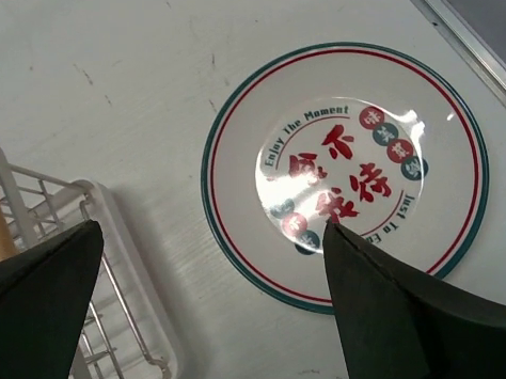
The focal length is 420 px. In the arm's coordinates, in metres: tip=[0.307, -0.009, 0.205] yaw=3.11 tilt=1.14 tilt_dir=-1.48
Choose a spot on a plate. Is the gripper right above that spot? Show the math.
Plate: at (347, 132)
Where the gripper would land: (283, 262)
Error right in the picture ≈ 0.053 m
Error up in the picture ≈ 0.102 m
Picture right, in the arm's axes = (cos(yaw), sin(yaw)) = (cos(3.11), sin(3.11)) = (-1.000, 0.032)
Picture up, in the arm's axes = (-sin(yaw), cos(yaw)) = (-0.032, -1.000)
Move = error right * picture right + error up * picture up = 0.053 * (-1.000, 0.032) + 0.102 * (-0.032, -1.000) = (-0.056, -0.100) m
Goal = tip + move = (0.307, -0.009) + (-0.056, -0.100) = (0.251, -0.109) m
Distance to move = sqrt((-0.056)^2 + (-0.100)^2) = 0.115 m
Lined up (within 0.02 m)? 0.115 >= 0.02, so no
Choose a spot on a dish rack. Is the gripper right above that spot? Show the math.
Dish rack: at (126, 364)
Where the gripper would land: (283, 262)
Error right in the picture ≈ -0.130 m
Error up in the picture ≈ -0.081 m
Picture right, in the arm's axes = (cos(yaw), sin(yaw)) = (cos(3.11), sin(3.11)) = (-1.000, 0.032)
Picture up, in the arm's axes = (-sin(yaw), cos(yaw)) = (-0.032, -1.000)
Move = error right * picture right + error up * picture up = -0.130 * (-1.000, 0.032) + (-0.081) * (-0.032, -1.000) = (0.133, 0.077) m
Goal = tip + move = (0.307, -0.009) + (0.133, 0.077) = (0.440, 0.068) m
Distance to move = sqrt(0.133^2 + 0.077^2) = 0.154 m
Lined up (within 0.02 m)? 0.154 >= 0.02, so no
